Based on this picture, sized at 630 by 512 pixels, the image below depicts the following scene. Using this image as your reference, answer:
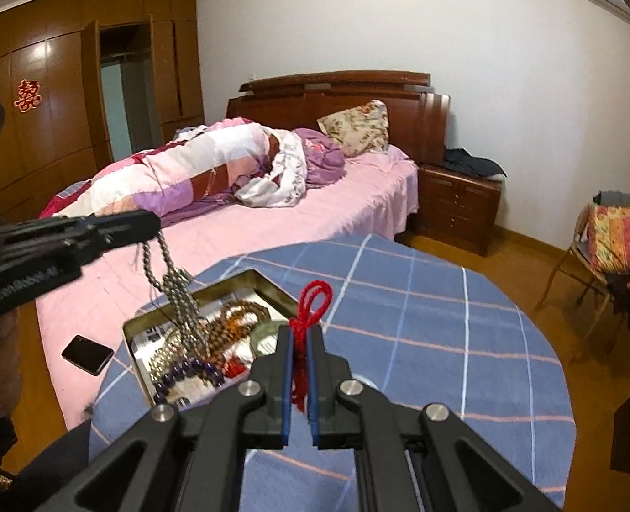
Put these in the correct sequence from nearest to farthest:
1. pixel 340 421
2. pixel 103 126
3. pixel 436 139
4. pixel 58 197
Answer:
pixel 340 421 → pixel 58 197 → pixel 436 139 → pixel 103 126

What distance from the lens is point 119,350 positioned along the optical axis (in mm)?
285

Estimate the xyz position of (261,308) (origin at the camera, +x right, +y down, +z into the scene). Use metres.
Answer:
(-0.071, 0.070, 0.364)

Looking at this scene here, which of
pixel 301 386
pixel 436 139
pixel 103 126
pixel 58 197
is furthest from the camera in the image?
pixel 103 126

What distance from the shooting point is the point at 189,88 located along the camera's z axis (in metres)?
2.575

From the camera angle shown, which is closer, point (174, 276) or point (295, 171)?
point (174, 276)

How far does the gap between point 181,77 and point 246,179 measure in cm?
244.8

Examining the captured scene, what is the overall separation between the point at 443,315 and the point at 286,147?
1.061 meters

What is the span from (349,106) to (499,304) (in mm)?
1792

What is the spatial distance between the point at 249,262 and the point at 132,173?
76.9cm

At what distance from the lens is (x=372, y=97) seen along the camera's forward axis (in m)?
1.665

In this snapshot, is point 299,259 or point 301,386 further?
point 299,259

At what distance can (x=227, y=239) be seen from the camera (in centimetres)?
84.4

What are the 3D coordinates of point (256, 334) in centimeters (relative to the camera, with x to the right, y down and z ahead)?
(-6.8, 9.2, 31.8)

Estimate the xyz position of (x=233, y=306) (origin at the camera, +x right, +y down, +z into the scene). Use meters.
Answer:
(-0.111, 0.070, 0.370)

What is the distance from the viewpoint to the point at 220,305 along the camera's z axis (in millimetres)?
365

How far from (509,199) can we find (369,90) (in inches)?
49.20

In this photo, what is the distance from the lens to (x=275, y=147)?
1.170m

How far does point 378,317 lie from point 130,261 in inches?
30.16

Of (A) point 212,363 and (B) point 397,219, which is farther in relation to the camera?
(B) point 397,219

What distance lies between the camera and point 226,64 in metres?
2.377

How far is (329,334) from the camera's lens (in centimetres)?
33.6

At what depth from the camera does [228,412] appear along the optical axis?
6.5 centimetres
